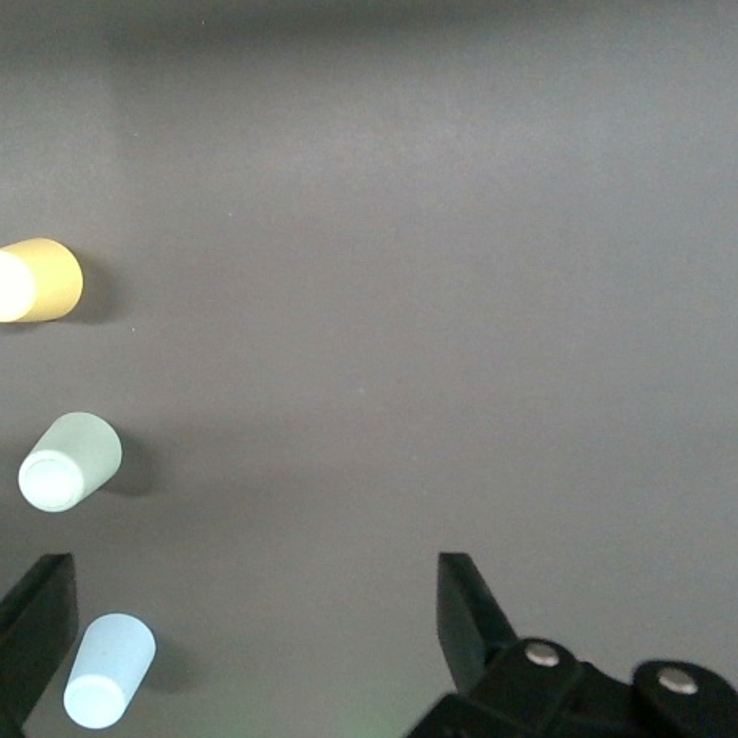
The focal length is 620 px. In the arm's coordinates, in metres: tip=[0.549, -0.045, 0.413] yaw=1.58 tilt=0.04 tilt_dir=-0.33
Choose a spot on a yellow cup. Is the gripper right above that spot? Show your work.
Yellow cup: pixel (23, 282)
Spot straight below the gripper: (275, 350)
Offset right in the image ≈ -0.198 m
Offset up in the image ≈ 0.070 m
Image right, in the arm's axes = (cos(yaw), sin(yaw)) = (cos(1.58), sin(1.58)) = (-0.009, 1.000)
Image up, in the arm's axes = (-sin(yaw), cos(yaw)) = (-1.000, -0.009)
Move = offset right * image right + offset up * image up = -0.198 * (-0.009, 1.000) + 0.070 * (-1.000, -0.009) = (-0.068, -0.199) m
New position = tip + move = (0.549, -0.045) + (-0.068, -0.199) = (0.481, -0.244) m
Length of the move = sqrt((-0.068)^2 + (-0.199)^2) = 0.210 m
Lined up (within 0.02 m)? 0.210 >= 0.02, so no
